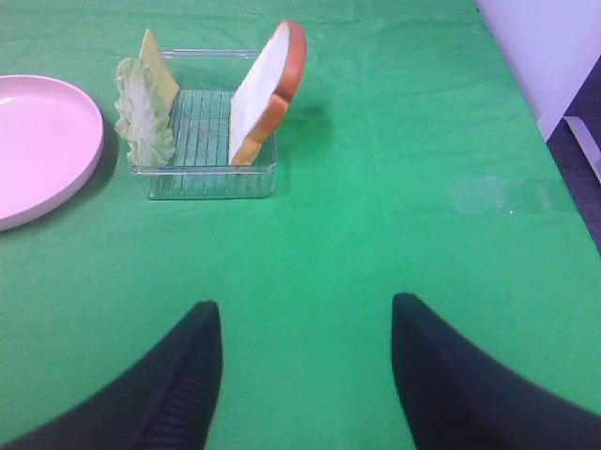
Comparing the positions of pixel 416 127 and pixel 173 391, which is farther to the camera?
pixel 416 127

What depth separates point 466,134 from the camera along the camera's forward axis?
0.542 metres

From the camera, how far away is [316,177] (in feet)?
1.588

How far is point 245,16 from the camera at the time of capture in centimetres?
69.0

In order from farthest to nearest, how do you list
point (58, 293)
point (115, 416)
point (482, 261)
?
point (482, 261), point (58, 293), point (115, 416)

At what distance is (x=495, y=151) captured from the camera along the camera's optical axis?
52.6cm

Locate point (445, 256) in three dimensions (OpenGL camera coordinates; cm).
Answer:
(13.3, -4.5, -42.9)

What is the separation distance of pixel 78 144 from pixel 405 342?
46.2cm

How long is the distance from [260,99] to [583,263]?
33.4 cm

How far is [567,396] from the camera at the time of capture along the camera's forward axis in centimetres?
35.4

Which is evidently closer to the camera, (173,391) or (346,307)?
(173,391)

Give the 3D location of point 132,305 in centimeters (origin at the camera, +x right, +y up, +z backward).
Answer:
(-13.5, -7.9, -38.1)

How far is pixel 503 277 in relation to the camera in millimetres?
419

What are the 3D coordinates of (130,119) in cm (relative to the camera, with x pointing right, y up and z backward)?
(-15.3, 7.9, -42.4)

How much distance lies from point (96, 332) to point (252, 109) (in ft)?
0.789

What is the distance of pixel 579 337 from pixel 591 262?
0.085 metres

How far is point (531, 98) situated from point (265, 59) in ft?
1.197

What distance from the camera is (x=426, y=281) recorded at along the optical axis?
41.1 cm

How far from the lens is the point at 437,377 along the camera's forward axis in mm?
88

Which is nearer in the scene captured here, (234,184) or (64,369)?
(64,369)

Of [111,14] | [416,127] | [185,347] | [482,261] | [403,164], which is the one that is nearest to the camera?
[185,347]

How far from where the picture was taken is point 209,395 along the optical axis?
0.104 meters

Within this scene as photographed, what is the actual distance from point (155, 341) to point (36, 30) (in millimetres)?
495
